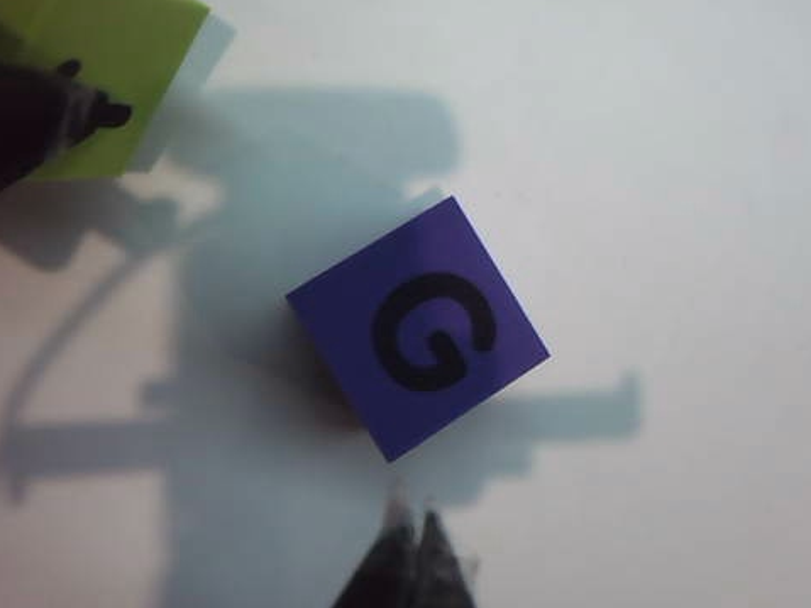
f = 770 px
Is the gripper lined up with the purple block to within 0.02 metres?
A: Yes
B: No
B: No
What's the remaining forward stroke to the purple block?
A: 0.049 metres
B: 0.093 metres
B: 0.093 metres
